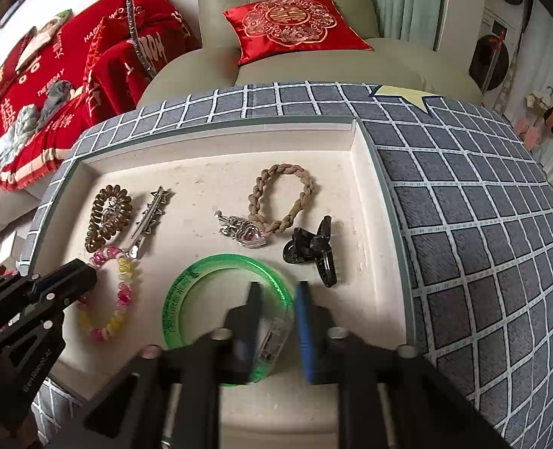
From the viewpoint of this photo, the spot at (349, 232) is 147 millimetres away.
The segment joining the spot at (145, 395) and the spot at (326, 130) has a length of 189 millimetres.
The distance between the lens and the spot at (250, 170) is 180 millimetres.
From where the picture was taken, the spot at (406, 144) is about 191 millimetres away.
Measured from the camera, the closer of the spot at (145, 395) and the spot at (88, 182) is the spot at (145, 395).
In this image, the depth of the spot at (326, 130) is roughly 169 millimetres.
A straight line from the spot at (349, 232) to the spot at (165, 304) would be 123 millimetres long.
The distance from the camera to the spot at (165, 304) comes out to 120 millimetres.
